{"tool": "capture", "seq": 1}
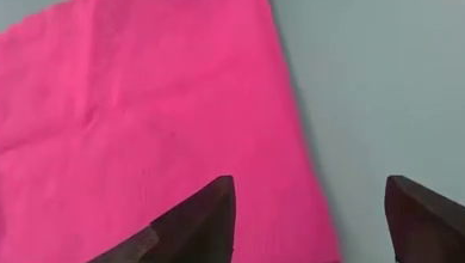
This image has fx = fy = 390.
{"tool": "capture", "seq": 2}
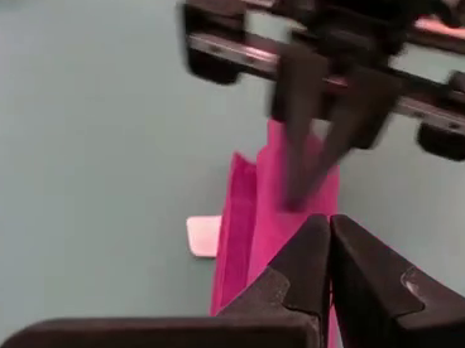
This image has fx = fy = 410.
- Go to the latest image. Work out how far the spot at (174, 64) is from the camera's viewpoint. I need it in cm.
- Approximately 48.1 centimeters.
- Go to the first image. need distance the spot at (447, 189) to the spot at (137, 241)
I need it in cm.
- About 13.0 centimeters, straight-line.
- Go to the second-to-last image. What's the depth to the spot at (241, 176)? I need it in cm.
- 19.8 centimeters, roughly.
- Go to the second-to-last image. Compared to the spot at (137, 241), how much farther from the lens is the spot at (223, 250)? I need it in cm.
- Depth difference is 2.2 centimeters.
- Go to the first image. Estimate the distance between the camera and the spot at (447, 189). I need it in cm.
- 14.8 centimeters.
